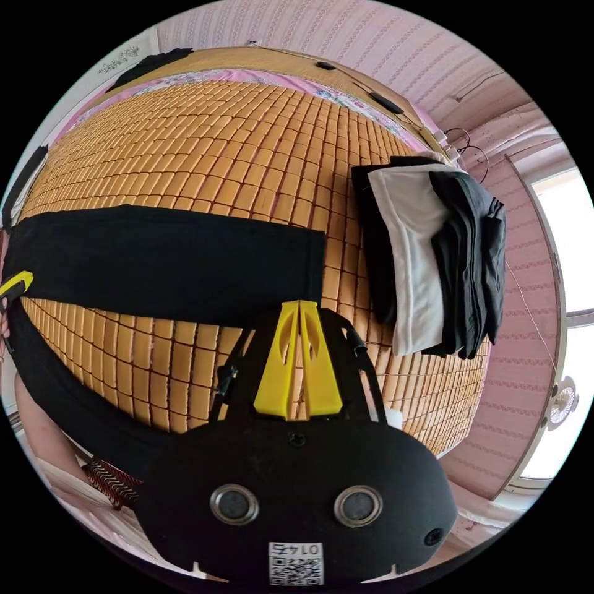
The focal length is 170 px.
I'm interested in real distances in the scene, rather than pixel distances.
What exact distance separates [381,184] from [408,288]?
0.131 meters

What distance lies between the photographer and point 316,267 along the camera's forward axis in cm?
19.6

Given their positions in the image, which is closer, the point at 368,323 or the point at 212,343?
the point at 212,343

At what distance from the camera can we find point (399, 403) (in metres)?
0.216

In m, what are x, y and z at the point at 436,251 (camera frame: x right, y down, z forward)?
(0.151, -0.057, 0.149)

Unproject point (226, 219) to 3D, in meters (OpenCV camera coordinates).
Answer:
(-0.081, -0.094, 0.172)

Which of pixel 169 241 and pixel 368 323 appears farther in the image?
pixel 368 323

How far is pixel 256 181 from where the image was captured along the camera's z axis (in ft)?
0.617

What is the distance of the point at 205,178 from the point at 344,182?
200 mm

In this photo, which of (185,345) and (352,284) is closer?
(185,345)

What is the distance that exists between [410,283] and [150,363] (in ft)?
0.968

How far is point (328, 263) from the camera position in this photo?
0.665ft

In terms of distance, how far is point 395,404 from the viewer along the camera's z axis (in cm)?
21.4

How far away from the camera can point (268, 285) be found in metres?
0.178

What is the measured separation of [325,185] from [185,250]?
20.4cm

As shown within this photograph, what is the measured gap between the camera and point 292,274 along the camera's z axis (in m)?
0.187

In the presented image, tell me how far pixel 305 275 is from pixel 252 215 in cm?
9.5

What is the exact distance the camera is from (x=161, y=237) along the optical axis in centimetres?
14.7

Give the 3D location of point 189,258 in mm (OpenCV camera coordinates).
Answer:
(-113, -47, 155)

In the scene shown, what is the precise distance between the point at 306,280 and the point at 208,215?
0.136 meters

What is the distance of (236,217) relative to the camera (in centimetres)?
17.6
